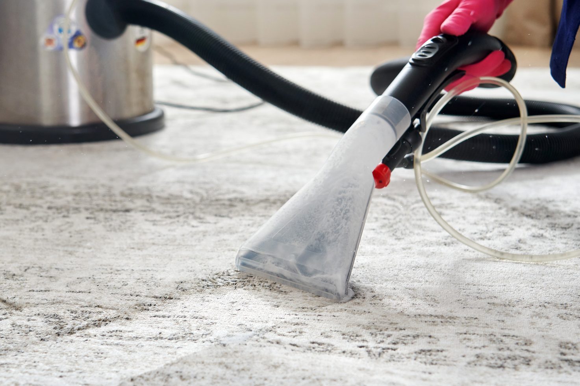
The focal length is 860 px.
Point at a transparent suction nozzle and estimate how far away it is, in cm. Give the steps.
Position in the image: (327, 210)
Edge pixels: (281, 283), (398, 100)
Size in the image = √((398 − 281)² + (283 − 100)²) = 217 px
Real size ≈ 18.6 cm
Distance = focal length × real size ÷ size in the image = 860 × 18.6 ÷ 217 = 73.7 cm
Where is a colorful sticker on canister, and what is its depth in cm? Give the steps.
Position in the image: (58, 36)
Edge pixels: (44, 34), (86, 37)
Size in the image = √((86 − 44)² + (37 − 34)²) = 42 px
Real size ≈ 6.1 cm
Distance = focal length × real size ÷ size in the image = 860 × 6.1 ÷ 42 = 124.9 cm
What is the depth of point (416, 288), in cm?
77.0
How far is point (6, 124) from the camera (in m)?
1.266
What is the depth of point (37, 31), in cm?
123.6
